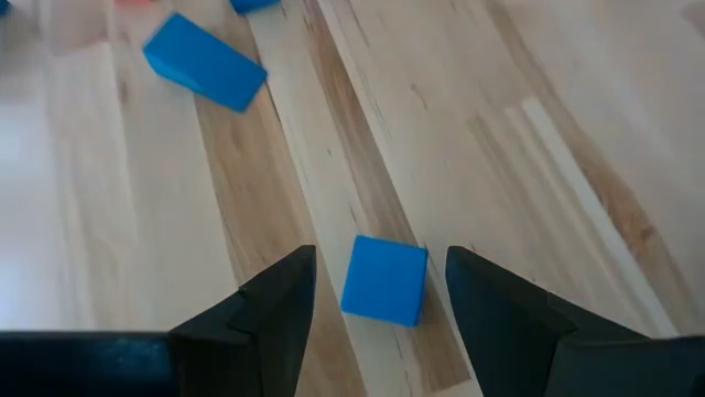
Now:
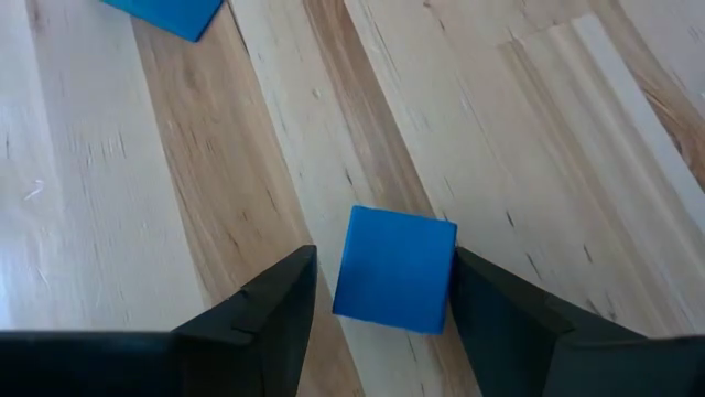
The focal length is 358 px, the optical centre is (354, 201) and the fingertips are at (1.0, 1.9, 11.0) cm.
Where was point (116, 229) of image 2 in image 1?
[176, 252]
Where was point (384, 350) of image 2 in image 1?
[377, 340]
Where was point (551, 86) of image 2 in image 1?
[506, 152]
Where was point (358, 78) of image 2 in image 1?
[362, 142]
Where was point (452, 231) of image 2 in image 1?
[424, 256]
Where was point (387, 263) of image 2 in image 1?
[379, 273]
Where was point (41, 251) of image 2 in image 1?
[119, 266]
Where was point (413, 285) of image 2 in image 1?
[397, 288]
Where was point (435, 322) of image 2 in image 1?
[412, 317]
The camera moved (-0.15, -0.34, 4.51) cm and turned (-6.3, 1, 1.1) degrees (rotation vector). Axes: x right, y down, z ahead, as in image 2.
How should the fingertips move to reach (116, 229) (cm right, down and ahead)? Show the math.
Match in image 1: (176, 252)
Lens distortion: small
Without the rotation = (176, 252) rotated by (6.3, -1, -1.1) degrees = (171, 216)
Shift in x = 171 − 116 = 55 px
Pixels from centre = 171 − 354 = -183 px
Depth = (focal length × move right − pixels from centre × move ahead) ÷ shift = (358 × (-0.15) − (-183) × 4.51) ÷ 55 = (-53.7 − (-825.33)) ÷ 55 = 771.63 ÷ 55 = 14.0 cm
Right of the camera = (x − centre x) × depth ÷ focal length = (116 − 354) × 14.0 ÷ 358 = -9.3 cm
Down from the camera = (y − centre y) × depth ÷ focal length = (229 − 201) × 14.0 ÷ 358 = 1.1 cm
Offset = (right, down, depth) − fingertips = (-9.3, 1.1, 14.0) − (1.0, 1.9, 11.0) = (-10.3, -0.8, 3.0) cm
Would closing now pinch that exact spot? no
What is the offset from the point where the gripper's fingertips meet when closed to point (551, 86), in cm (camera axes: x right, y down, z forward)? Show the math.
Match in image 1: (506, 152)
Lens distortion: small
Without the rotation = (506, 152) rotated by (6.3, -1, -1.1) degrees = (501, 109)
Shift in x = 501 − 551 = -50 px
Pixels from centre = 501 − 354 = 147 px
Depth = (focal length × move right − pixels from centre × move ahead) ÷ shift = (358 × (-0.15) − 147 × 4.51) ÷ (-50) = (-53.7 − 662.97) ÷ (-50) = -716.67 ÷ (-50) = 14.3 cm
Right of the camera = (x − centre x) × depth ÷ focal length = (551 − 354) × 14.3 ÷ 358 = 7.9 cm
Down from the camera = (y − centre y) × depth ÷ focal length = (86 − 201) × 14.3 ÷ 358 = -4.6 cm
Offset = (right, down, depth) − fingertips = (7.9, -4.6, 14.3) − (1.0, 1.9, 11.0) = (6.9, -6.5, 3.3) cm
Would closing now pinch that exact spot? no
